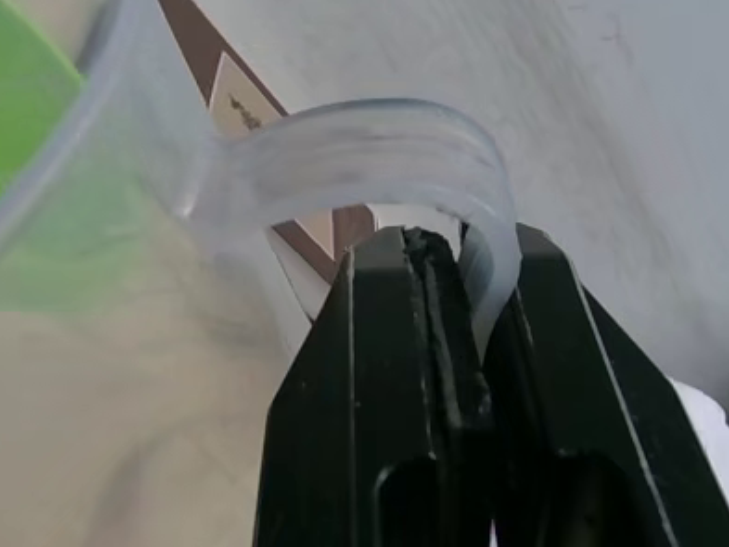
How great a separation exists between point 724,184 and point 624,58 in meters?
0.172

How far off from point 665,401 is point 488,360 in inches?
0.63

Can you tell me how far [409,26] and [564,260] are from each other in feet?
2.051

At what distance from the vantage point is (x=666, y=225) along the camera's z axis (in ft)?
2.441

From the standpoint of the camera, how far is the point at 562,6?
2.081ft

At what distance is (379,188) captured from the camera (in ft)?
0.256

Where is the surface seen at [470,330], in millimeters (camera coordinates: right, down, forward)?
(10, 5, 68)

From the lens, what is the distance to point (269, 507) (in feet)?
0.197

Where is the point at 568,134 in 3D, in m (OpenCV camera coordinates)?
(0.198, -0.135, 0.701)

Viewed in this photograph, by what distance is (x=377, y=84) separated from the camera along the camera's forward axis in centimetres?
68.5

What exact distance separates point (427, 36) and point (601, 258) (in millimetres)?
299

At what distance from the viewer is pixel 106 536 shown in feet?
0.758

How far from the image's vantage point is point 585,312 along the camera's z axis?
6.9 centimetres

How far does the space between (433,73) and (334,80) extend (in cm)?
9.3

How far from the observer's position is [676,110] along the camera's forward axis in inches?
26.50

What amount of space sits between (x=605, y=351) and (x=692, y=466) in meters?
0.012

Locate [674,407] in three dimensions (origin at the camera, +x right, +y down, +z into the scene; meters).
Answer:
(0.027, 0.012, 0.063)

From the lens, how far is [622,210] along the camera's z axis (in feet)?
2.425
